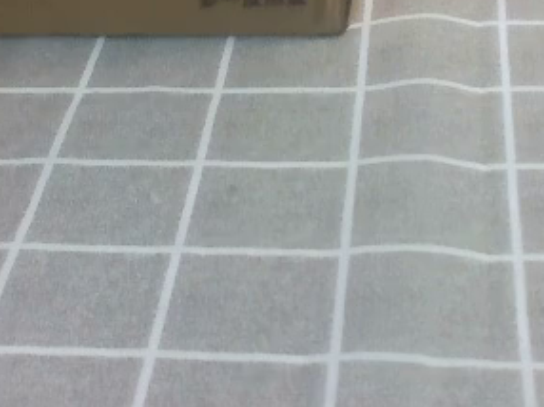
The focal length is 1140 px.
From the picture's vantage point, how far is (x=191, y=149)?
0.368 metres

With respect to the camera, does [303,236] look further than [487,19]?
No

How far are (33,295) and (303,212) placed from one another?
8.2 cm

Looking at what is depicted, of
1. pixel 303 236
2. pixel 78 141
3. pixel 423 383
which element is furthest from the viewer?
pixel 78 141

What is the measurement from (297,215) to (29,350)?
0.088 meters

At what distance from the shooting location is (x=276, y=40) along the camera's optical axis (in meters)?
0.407

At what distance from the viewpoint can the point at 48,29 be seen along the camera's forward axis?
0.406 m

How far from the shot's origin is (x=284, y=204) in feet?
1.130

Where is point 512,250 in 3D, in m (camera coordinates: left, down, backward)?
(-0.068, 0.013, -0.322)

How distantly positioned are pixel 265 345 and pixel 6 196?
0.105m

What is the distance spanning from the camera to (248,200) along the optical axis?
347mm

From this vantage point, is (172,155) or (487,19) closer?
(172,155)

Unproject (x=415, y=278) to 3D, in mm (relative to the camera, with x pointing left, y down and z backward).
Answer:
(-40, 21, -317)

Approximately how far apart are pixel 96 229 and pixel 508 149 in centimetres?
12.9

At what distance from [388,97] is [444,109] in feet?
0.063

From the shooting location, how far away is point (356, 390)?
289 millimetres

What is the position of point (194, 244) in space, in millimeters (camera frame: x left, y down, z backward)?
(23, 12, -335)

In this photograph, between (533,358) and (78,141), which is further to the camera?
(78,141)

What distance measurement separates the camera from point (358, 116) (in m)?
0.374

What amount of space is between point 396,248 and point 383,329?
31 mm

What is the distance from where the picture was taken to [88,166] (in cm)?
36.6

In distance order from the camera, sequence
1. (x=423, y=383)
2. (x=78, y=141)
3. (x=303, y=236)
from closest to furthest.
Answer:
(x=423, y=383) → (x=303, y=236) → (x=78, y=141)

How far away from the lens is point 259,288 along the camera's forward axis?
1.046 ft
